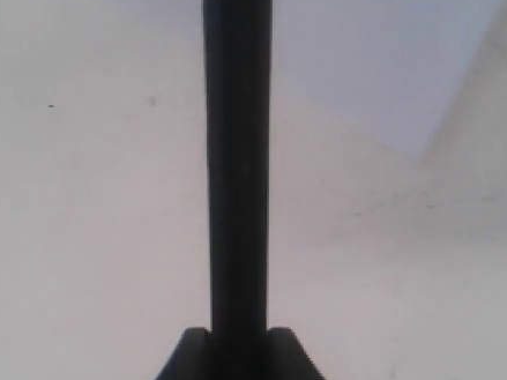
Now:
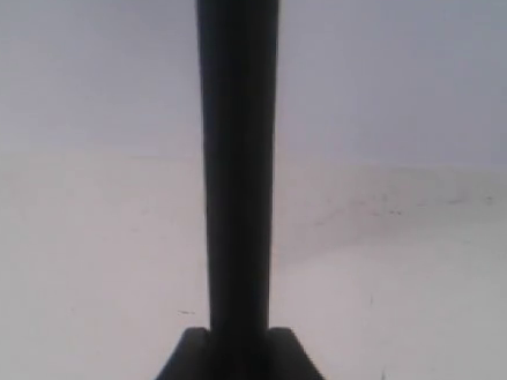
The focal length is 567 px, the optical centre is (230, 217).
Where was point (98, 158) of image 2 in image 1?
[155, 141]
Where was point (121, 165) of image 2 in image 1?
[176, 149]
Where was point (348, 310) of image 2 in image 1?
[367, 302]
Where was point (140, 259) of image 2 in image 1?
[173, 242]
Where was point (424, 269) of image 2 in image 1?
[445, 264]
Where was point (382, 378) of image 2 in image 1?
[390, 375]
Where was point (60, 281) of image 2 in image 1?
[87, 261]
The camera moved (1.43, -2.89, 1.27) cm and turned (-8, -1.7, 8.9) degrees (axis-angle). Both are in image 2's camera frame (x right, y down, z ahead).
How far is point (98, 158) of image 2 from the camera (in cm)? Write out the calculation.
Same point in image 1: (155, 141)
Lens distortion: small
With the camera's turn undone = (155, 141) rotated by (8, 1.7, -8.9) degrees = (153, 71)
Disparity in y = 71 - 158 = -87 px
Pixels from centre = 71 - 217 = -146 px
Depth = (focal length × move down - pixels from centre × move ahead) / disparity = (567 × (-2.89) - (-146) × 1.27) / (-87) = (-1638.63 - (-185.42)) / (-87) = -1453.21 / (-87) = 16.7 cm
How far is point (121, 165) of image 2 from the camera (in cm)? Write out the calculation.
Same point in image 1: (176, 149)
Lens distortion: small
With the camera's turn undone = (176, 149) rotated by (8, 1.7, -8.9) degrees = (175, 76)
Disparity in y = 76 - 165 = -89 px
Pixels from centre = 76 - 217 = -141 px
Depth = (focal length × move down - pixels from centre × move ahead) / disparity = (567 × (-2.89) - (-141) × 1.27) / (-89) = (-1638.63 - (-179.07)) / (-89) = -1459.56 / (-89) = 16.4 cm
